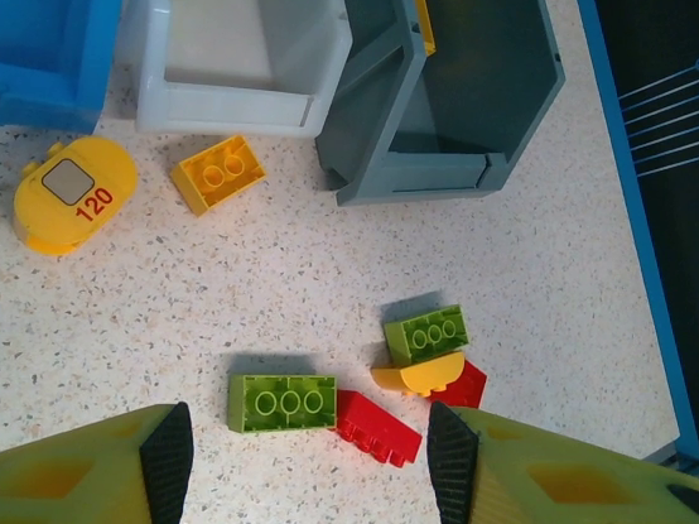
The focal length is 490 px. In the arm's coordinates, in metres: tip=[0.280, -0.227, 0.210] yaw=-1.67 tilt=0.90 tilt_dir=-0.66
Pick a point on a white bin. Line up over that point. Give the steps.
White bin: at (241, 106)
Spot straight below the gripper: (101, 396)
Gap right in the image ≈ 0.053 m
Gap up in the image ≈ 0.164 m
Image right, in the arm's axes = (cos(yaw), sin(yaw)) = (cos(-1.67), sin(-1.67)) = (-0.099, -0.995)
Image up, in the arm's axes = (-sin(yaw), cos(yaw)) = (0.995, -0.099)
Move = gap right × image right + gap up × image up = 0.053 × (-0.099, -0.995) + 0.164 × (0.995, -0.099) = (0.158, -0.069) m
New position = tip + move = (0.280, -0.227) + (0.158, -0.069) = (0.438, -0.296) m
Length of the move = √(0.158² + (-0.069)²) = 0.172 m
Lined up before moving (within 0.02 m)? 0.172 ≥ 0.02, so no
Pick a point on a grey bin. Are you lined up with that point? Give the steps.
Grey bin: at (437, 176)
Spot straight below the gripper: (101, 396)
Gap right in the image ≈ 0.197 m
Gap up in the image ≈ 0.148 m
Image right, in the arm's axes = (cos(yaw), sin(yaw)) = (cos(-1.67), sin(-1.67)) = (-0.099, -0.995)
Image up, in the arm's axes = (-sin(yaw), cos(yaw)) = (0.995, -0.099)
Move = gap right × image right + gap up × image up = 0.197 × (-0.099, -0.995) + 0.148 × (0.995, -0.099) = (0.128, -0.211) m
New position = tip + move = (0.280, -0.227) + (0.128, -0.211) = (0.408, -0.438) m
Length of the move = √(0.128² + (-0.211)²) = 0.247 m
Lined up (within 0.02 m)? 0.247 ≥ 0.02, so no
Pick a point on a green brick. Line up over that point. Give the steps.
Green brick: at (281, 402)
Spot straight below the gripper: (101, 396)
Gap right in the image ≈ 0.096 m
Gap up in the image ≈ -0.004 m
Image right, in the arm's axes = (cos(yaw), sin(yaw)) = (cos(-1.67), sin(-1.67)) = (-0.099, -0.995)
Image up, in the arm's axes = (-sin(yaw), cos(yaw)) = (0.995, -0.099)
Move = gap right × image right + gap up × image up = 0.096 × (-0.099, -0.995) + (-0.004) × (0.995, -0.099) = (-0.013, -0.095) m
New position = tip + move = (0.280, -0.227) + (-0.013, -0.095) = (0.267, -0.322) m
Length of the move = √((-0.013)² + (-0.095)²) = 0.096 m
Lined up before moving (within 0.02 m)? 0.096 ≥ 0.02, so no
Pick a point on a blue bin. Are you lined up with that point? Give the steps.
Blue bin: at (1, 68)
Spot straight below the gripper: (101, 396)
Gap right in the image ≈ -0.066 m
Gap up in the image ≈ 0.137 m
Image right, in the arm's axes = (cos(yaw), sin(yaw)) = (cos(-1.67), sin(-1.67)) = (-0.099, -0.995)
Image up, in the arm's axes = (-sin(yaw), cos(yaw)) = (0.995, -0.099)
Move = gap right × image right + gap up × image up = -0.066 × (-0.099, -0.995) + 0.137 × (0.995, -0.099) = (0.143, 0.052) m
New position = tip + move = (0.280, -0.227) + (0.143, 0.052) = (0.423, -0.175) m
Length of the move = √(0.143² + 0.052²) = 0.152 m
Lined up (within 0.02 m)? 0.152 ≥ 0.02, so no
